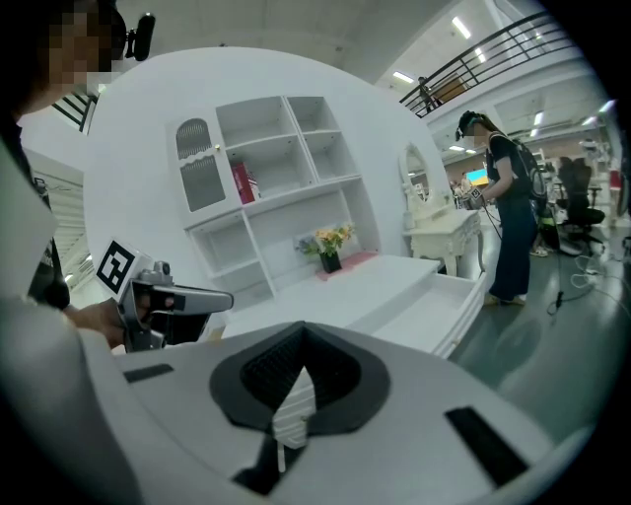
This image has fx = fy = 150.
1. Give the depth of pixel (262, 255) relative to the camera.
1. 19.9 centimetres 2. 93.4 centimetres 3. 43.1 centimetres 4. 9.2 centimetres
2. 93.4 centimetres
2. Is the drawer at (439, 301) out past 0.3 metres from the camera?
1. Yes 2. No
1. Yes
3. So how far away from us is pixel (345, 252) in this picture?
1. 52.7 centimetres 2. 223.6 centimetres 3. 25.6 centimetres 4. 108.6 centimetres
4. 108.6 centimetres
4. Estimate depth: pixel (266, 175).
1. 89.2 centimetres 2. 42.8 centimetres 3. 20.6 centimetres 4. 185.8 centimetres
1. 89.2 centimetres
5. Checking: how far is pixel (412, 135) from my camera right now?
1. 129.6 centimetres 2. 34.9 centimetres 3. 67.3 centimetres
1. 129.6 centimetres
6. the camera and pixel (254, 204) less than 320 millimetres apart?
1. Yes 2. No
2. No
